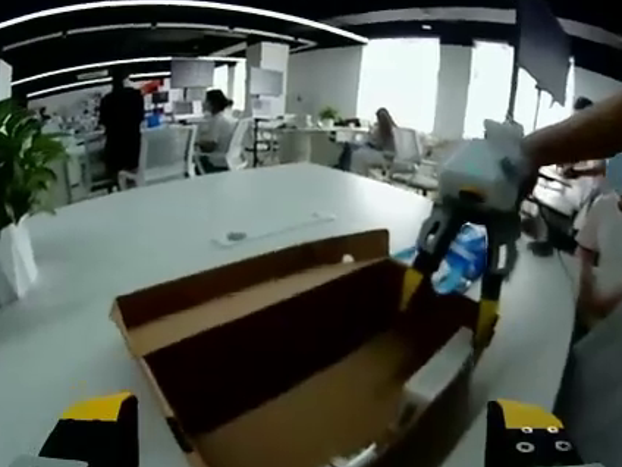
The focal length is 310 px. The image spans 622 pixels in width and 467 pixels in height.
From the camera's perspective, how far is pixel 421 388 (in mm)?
212

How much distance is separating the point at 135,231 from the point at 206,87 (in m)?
2.955

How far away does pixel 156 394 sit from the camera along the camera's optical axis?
0.165m

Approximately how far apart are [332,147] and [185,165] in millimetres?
2285

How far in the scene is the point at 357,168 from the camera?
385.3cm

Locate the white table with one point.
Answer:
(19, 328)

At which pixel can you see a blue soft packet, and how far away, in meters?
(462, 257), 0.503 meters

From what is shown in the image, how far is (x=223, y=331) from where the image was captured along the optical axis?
0.238 meters

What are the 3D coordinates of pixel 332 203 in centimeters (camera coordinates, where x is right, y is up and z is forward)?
(5.9, 8.3, 86.0)

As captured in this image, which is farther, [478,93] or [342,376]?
[478,93]

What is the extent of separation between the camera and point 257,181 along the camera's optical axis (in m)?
1.046

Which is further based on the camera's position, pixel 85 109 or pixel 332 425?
pixel 85 109

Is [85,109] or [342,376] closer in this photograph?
[342,376]

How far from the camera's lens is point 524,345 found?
34.4cm

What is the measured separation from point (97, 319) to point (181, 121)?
9.851 ft

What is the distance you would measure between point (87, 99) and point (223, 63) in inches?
115.13

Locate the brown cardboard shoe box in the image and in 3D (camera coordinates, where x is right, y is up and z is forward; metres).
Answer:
(269, 386), at (-0.042, -0.152, 0.280)

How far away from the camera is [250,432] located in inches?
9.01

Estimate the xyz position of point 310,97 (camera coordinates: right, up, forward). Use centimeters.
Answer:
(-1.9, 272.6, 582.1)

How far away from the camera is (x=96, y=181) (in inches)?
94.56
